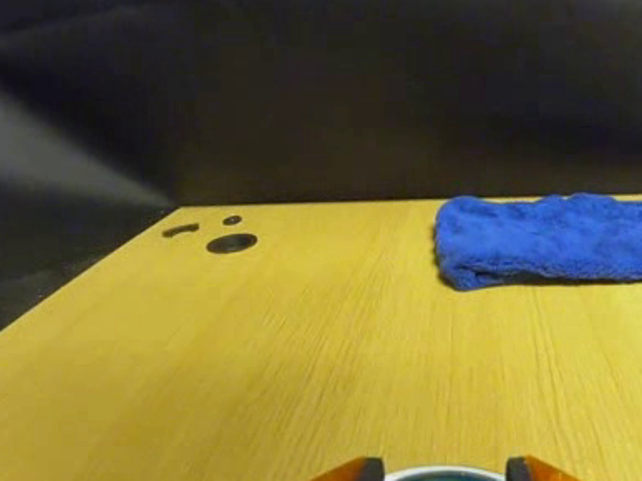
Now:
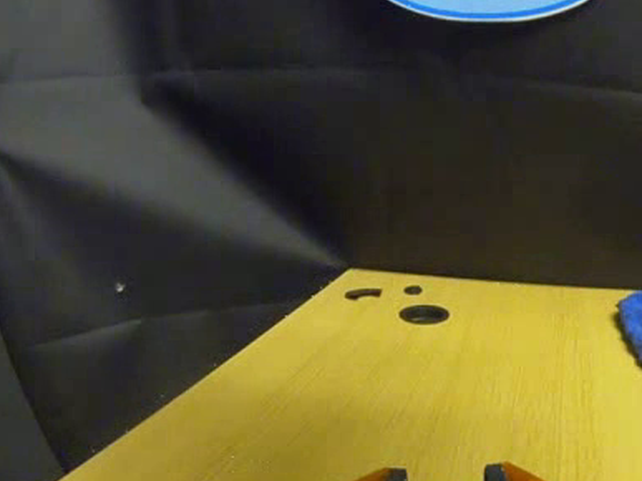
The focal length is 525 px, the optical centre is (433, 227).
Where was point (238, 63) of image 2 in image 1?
[39, 21]
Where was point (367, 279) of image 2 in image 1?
[190, 215]
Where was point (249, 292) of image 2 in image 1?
[85, 245]
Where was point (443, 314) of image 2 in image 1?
[252, 241]
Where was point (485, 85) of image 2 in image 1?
[262, 1]
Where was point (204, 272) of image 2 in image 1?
[40, 234]
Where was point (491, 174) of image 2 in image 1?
[283, 93]
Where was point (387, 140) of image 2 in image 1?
[177, 72]
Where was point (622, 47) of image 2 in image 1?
out of view
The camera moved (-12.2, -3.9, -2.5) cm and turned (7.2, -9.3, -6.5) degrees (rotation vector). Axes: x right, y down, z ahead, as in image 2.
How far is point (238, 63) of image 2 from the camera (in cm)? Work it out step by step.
Same point in image 1: (39, 21)
Lens distortion: too large to triangulate
Estimated depth ≈ 57.8 cm
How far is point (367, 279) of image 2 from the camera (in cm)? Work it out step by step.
Same point in image 1: (190, 215)
Lens distortion: too large to triangulate
Estimated depth ≈ 68.4 cm
